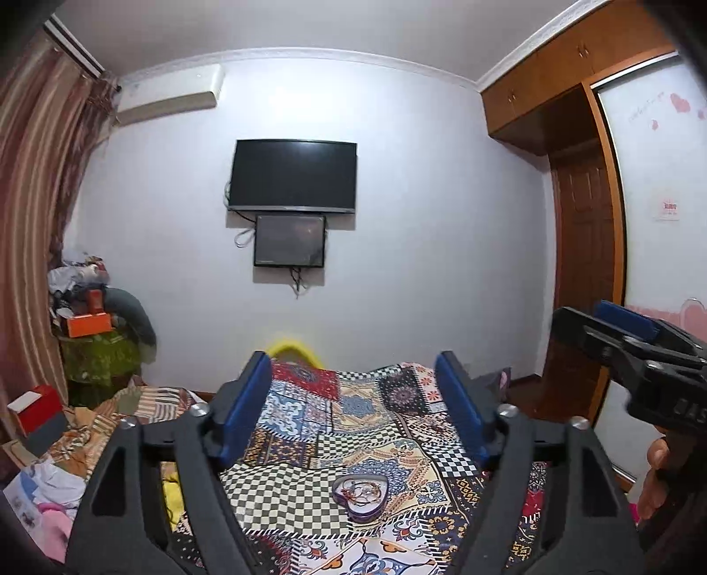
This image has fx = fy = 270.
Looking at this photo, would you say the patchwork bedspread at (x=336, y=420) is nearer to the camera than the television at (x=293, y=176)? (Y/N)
Y
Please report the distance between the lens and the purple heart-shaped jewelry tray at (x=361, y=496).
35cm
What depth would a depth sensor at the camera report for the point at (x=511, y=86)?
129cm
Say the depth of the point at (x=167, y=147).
129cm
